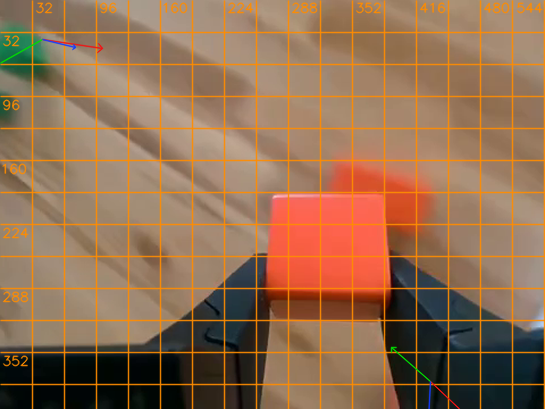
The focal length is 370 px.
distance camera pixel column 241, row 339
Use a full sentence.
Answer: The z-distance from the camera to pixel column 241, row 339 is 6.5 centimetres.
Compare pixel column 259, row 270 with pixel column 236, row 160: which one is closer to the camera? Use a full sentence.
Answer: In the comparison between pixel column 259, row 270 and pixel column 236, row 160, the closer to the camera is pixel column 259, row 270.
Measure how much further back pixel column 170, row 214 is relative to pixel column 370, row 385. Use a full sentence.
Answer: The distance from the camera to pixel column 170, row 214 exceeds that to pixel column 370, row 385 by 5.9 centimetres.
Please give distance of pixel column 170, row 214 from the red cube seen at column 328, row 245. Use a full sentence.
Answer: The distance separating pixel column 170, row 214 and the red cube seen at column 328, row 245 is roughly 22.0 centimetres.
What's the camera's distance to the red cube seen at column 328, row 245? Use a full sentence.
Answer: The estimated depth of the red cube seen at column 328, row 245 from the camera is 8.9 centimetres.
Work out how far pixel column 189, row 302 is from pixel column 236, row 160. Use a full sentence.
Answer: The segment joining pixel column 189, row 302 and pixel column 236, row 160 has a length of 11.2 centimetres.
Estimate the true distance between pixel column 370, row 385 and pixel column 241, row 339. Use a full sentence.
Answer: The 3D distance between pixel column 370, row 385 and pixel column 241, row 339 comes to 20.0 centimetres.
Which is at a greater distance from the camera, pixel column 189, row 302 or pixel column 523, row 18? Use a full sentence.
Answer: In this photo, of pixel column 189, row 302 and pixel column 523, row 18, the more distant one is pixel column 189, row 302.
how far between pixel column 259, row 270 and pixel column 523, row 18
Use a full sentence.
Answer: The straight-line distance between pixel column 259, row 270 and pixel column 523, row 18 is 23.6 centimetres.
